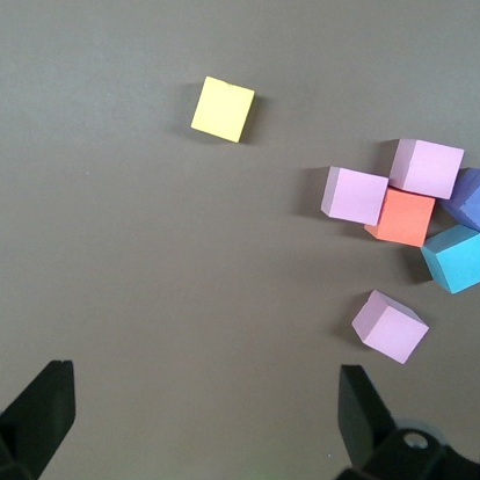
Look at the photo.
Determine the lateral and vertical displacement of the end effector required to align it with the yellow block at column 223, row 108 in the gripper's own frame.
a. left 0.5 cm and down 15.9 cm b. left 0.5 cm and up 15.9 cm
b.

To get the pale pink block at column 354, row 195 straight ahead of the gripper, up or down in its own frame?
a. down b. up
b.

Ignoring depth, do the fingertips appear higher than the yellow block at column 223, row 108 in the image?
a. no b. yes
a.

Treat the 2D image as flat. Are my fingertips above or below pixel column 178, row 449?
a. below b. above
b.

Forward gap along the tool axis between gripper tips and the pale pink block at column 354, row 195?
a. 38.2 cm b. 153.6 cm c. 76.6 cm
a.

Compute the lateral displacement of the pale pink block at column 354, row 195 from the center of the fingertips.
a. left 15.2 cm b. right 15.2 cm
b.

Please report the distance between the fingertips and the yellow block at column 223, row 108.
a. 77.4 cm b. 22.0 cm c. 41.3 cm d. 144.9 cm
c.

